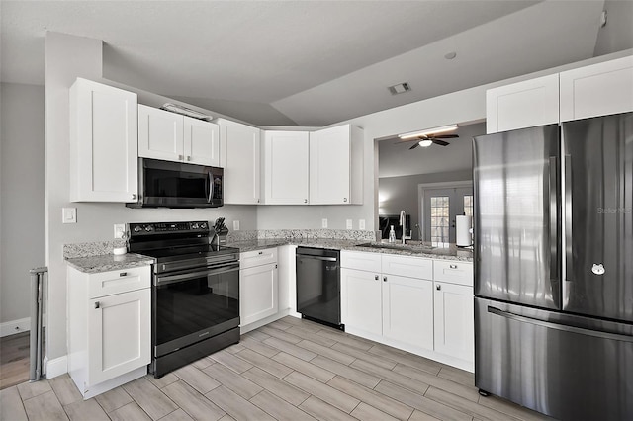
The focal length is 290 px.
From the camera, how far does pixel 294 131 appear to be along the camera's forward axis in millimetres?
3693

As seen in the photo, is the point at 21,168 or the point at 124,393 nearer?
the point at 124,393

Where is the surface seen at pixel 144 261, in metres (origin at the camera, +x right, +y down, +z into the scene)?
(-1.33, 0.39, 2.22)

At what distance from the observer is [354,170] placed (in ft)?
11.7

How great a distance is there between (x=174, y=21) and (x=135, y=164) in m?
1.20

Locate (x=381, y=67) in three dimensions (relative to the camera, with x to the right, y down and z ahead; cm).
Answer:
(71, -156, 312)

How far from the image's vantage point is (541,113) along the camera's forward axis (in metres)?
1.95

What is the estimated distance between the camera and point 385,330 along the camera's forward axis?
2779 millimetres

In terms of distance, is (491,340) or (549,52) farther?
(549,52)

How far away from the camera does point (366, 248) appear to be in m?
2.95

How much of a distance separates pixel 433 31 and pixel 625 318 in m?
2.43

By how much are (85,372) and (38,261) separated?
200 centimetres

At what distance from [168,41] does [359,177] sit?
2388 mm

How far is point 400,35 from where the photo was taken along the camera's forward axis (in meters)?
2.54

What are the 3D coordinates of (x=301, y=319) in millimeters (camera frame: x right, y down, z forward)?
(-185, 1318, 3461)

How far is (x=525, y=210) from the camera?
5.94 feet

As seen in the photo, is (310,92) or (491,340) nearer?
(491,340)

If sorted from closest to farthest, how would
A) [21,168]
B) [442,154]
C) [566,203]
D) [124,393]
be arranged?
[566,203] → [124,393] → [21,168] → [442,154]

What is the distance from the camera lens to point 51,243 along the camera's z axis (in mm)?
2271

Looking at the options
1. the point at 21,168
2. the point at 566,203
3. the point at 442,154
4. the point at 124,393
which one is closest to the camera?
the point at 566,203

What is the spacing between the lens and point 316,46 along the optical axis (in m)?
2.69

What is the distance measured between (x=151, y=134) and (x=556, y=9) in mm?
3489

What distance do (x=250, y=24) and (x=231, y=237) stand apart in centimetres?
237
